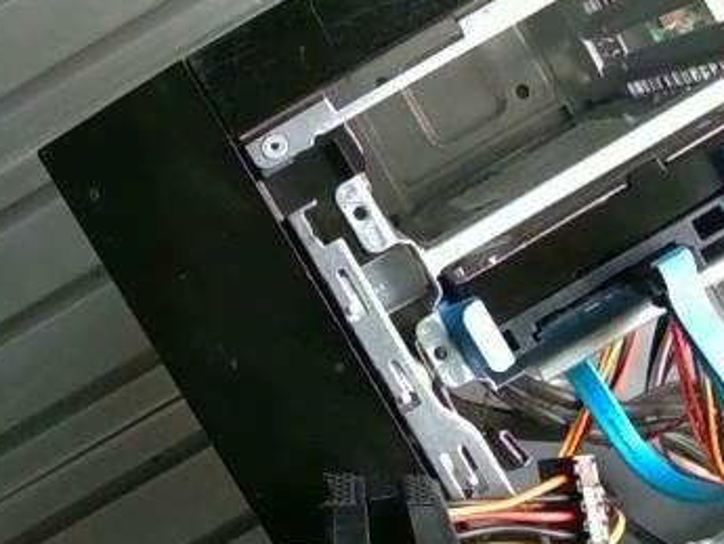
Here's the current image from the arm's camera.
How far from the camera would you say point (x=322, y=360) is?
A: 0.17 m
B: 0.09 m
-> A: 0.17 m
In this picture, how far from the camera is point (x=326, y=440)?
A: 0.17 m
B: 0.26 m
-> A: 0.17 m
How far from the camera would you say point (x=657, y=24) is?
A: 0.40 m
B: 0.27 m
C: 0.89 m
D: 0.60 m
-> B: 0.27 m
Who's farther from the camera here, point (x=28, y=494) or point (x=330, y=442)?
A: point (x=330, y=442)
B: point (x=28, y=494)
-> B: point (x=28, y=494)
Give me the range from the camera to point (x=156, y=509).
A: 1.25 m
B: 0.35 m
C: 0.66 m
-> B: 0.35 m
